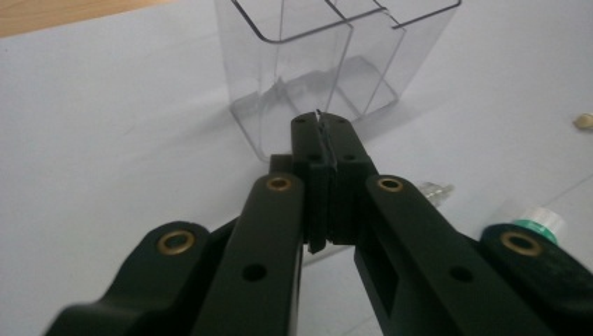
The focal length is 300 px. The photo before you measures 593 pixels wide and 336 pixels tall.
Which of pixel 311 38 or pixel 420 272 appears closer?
pixel 420 272

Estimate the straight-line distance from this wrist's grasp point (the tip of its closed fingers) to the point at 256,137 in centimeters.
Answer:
8.9

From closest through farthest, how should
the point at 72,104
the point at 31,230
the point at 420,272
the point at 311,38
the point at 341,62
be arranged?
1. the point at 420,272
2. the point at 311,38
3. the point at 341,62
4. the point at 31,230
5. the point at 72,104

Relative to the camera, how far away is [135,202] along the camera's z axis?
0.606ft

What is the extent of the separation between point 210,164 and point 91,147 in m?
0.078

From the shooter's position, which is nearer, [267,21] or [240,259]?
[240,259]

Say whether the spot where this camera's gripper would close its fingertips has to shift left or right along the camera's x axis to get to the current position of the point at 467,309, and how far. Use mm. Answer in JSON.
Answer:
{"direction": "right", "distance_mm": 22}

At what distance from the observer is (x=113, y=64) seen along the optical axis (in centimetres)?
23.1

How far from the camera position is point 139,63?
9.23 inches

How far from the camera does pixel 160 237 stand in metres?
0.064

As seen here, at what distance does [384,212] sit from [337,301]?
120 millimetres

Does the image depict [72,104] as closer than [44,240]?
No

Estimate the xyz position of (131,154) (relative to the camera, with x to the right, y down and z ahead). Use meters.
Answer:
(-0.109, -0.009, 0.199)

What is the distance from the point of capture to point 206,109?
22.1 centimetres

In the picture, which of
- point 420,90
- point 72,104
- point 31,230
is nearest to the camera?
point 31,230

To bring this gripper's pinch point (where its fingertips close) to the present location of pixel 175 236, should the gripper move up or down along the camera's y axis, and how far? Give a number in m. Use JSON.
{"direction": "down", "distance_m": 0.019}

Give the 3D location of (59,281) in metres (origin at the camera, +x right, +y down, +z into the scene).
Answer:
(-0.127, 0.061, 0.161)

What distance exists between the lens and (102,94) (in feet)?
0.715

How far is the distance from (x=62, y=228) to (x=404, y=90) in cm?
24.5

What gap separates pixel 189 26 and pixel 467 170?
25.3 cm

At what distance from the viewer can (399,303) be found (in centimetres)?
6.4

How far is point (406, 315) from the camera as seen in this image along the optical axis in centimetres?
6.1

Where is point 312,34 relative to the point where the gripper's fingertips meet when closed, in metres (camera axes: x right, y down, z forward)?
(0.002, -0.050, 0.015)

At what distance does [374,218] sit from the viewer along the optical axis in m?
0.075

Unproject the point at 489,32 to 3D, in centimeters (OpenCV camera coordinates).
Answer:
(18.9, -13.3, 29.6)

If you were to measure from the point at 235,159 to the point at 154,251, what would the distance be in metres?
0.147

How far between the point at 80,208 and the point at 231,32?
0.137 m
